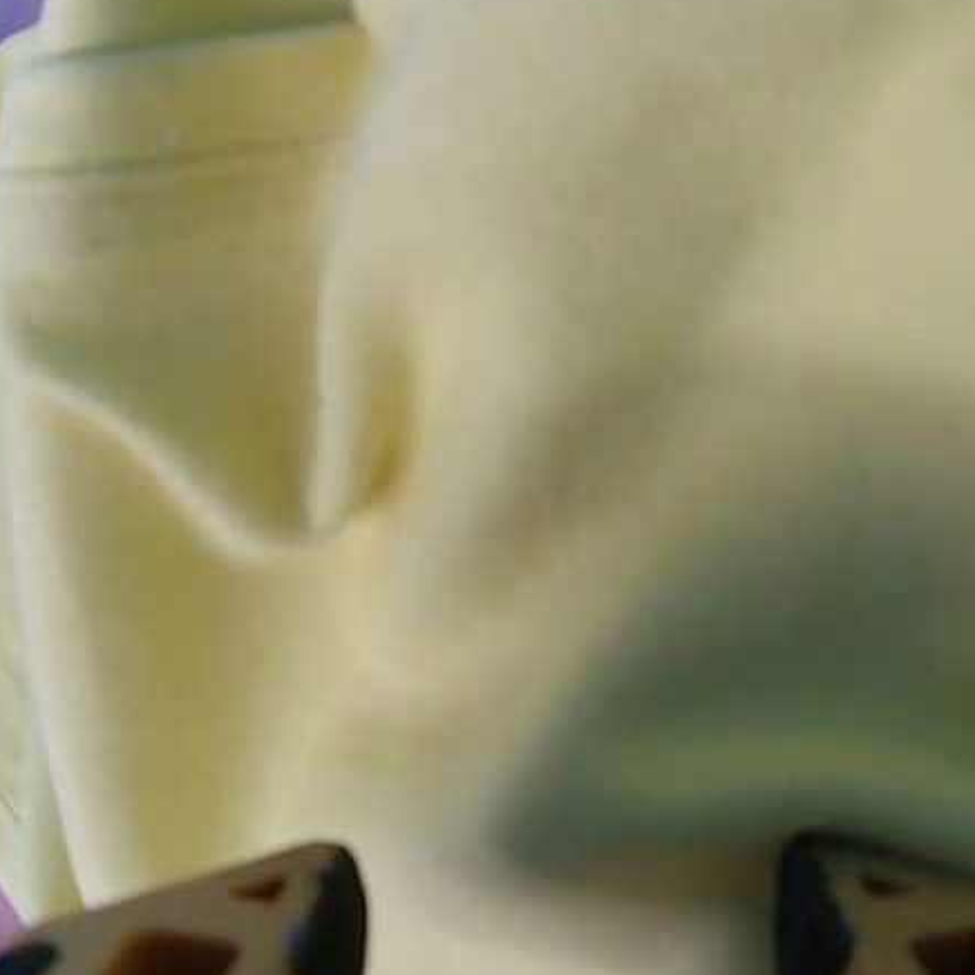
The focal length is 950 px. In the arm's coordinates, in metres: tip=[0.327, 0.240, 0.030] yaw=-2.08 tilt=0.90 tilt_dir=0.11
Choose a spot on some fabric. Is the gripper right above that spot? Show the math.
Fabric: at (676, 349)
Spot straight below the gripper: (657, 862)
Gap right in the picture ~ 0.004 m
Gap up in the picture ~ 0.060 m
Picture right, in the arm's axes = (cos(yaw), sin(yaw)) = (cos(-2.08), sin(-2.08)) = (-0.487, -0.873)
Picture up, in the arm's axes = (-sin(yaw), cos(yaw)) = (0.873, -0.487)
Move = gap right * picture right + gap up * picture up = 0.004 * (-0.487, -0.873) + 0.060 * (0.873, -0.487) = (0.050, -0.033) m
New position = tip + move = (0.327, 0.240) + (0.050, -0.033) = (0.377, 0.207) m
Length of the move = sqrt(0.050**2 + (-0.033)**2) = 0.060 m
Lined up (within 0.02 m)? 0.060 >= 0.02, so no
